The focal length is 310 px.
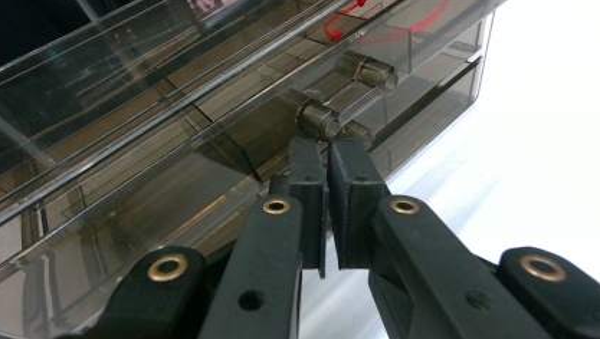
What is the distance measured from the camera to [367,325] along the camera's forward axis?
13.5 centimetres

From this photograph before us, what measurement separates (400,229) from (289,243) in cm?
2.4

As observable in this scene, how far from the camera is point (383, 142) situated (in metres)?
0.16

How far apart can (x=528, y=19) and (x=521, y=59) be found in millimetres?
59

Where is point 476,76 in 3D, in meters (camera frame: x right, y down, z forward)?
(0.107, -0.056, 0.187)

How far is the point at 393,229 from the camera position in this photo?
66 millimetres

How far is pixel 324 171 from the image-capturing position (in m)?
0.09

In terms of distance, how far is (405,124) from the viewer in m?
0.16

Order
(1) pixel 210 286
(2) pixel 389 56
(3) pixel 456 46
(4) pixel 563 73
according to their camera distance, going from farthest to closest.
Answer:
(4) pixel 563 73 → (3) pixel 456 46 → (2) pixel 389 56 → (1) pixel 210 286

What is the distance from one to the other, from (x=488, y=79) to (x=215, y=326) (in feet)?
0.79

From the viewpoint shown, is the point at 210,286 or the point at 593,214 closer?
the point at 210,286

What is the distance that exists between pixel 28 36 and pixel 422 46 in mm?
1647

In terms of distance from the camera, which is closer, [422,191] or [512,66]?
[422,191]

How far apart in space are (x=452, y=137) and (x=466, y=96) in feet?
0.09

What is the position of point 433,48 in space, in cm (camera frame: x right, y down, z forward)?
(6.4, -5.8, 14.7)

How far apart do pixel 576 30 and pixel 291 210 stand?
0.28m

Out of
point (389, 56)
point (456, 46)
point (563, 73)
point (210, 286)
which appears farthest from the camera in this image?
point (563, 73)

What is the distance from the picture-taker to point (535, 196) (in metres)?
0.15

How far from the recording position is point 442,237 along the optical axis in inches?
2.46

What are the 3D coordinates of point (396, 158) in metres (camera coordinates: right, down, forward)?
(0.054, -0.006, 0.175)

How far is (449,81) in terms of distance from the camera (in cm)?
17.0

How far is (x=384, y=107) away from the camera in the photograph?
0.15 m
